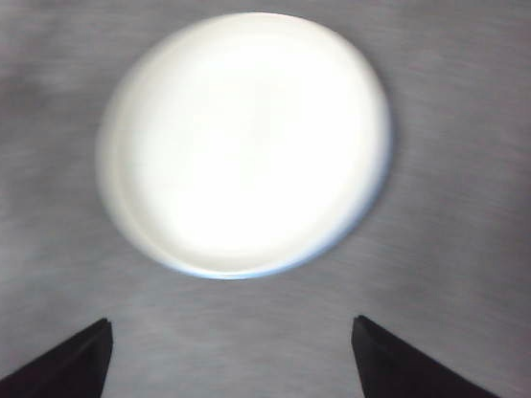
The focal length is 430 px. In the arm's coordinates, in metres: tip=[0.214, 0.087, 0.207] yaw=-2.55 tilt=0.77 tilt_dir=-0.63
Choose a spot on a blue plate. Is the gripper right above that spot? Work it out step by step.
Blue plate: at (205, 274)
Going straight down, the gripper lands at: (317, 360)
Error right in the picture ≈ -0.073 m
Error up in the picture ≈ 0.059 m
Picture right, in the arm's axes = (cos(yaw), sin(yaw)) = (cos(-2.55), sin(-2.55)) = (-0.830, -0.558)
Picture up, in the arm's axes = (-sin(yaw), cos(yaw)) = (0.558, -0.830)
Move = error right × picture right + error up × picture up = -0.073 × (-0.830, -0.558) + 0.059 × (0.558, -0.830) = (0.094, -0.008) m
New position = tip + move = (0.214, 0.087) + (0.094, -0.008) = (0.308, 0.079) m
Distance to move = √(0.094² + (-0.008)²) = 0.094 m
Lined up (within 0.02 m)? 0.094 ≥ 0.02, so no
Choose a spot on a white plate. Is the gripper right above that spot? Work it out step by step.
White plate: at (243, 143)
Going straight down, the gripper lands at: (317, 360)
Error right in the picture ≈ -0.046 m
Error up in the picture ≈ 0.165 m
Picture right, in the arm's axes = (cos(yaw), sin(yaw)) = (cos(-2.55), sin(-2.55)) = (-0.830, -0.558)
Picture up, in the arm's axes = (-sin(yaw), cos(yaw)) = (0.558, -0.830)
Move = error right × picture right + error up × picture up = -0.046 × (-0.830, -0.558) + 0.165 × (0.558, -0.830) = (0.130, -0.111) m
New position = tip + move = (0.214, 0.087) + (0.130, -0.111) = (0.344, -0.024) m
Distance to move = √(0.130² + (-0.111)²) = 0.171 m
Lined up (within 0.02 m)? 0.171 ≥ 0.02, so no
